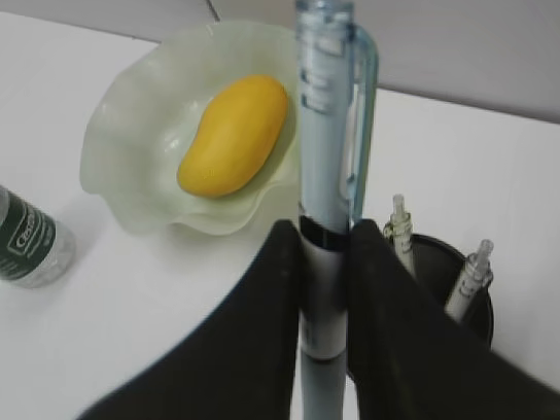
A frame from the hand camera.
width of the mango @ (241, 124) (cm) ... 6.2
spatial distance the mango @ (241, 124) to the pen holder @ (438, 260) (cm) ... 20.3
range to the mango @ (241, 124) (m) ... 0.403
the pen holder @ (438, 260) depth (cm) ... 26.8
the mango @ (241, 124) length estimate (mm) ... 112
